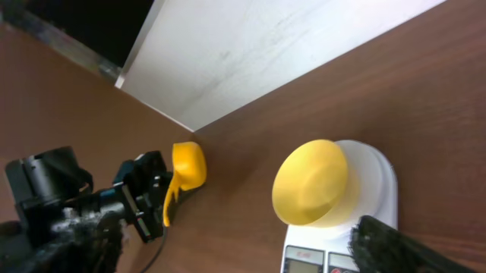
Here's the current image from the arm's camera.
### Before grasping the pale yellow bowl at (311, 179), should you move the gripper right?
Yes.

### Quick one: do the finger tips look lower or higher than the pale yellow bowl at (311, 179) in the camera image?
Lower.

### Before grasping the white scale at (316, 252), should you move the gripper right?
Yes.

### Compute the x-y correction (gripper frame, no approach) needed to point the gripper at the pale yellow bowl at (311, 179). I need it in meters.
0.104 m to the right, then 0.140 m down.

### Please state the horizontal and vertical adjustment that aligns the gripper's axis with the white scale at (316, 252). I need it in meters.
0.098 m to the right, then 0.202 m down.

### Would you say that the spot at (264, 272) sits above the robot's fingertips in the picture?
No.

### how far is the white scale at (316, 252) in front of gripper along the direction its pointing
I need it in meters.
0.158 m.

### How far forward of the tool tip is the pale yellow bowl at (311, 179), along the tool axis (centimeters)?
23.6 cm.

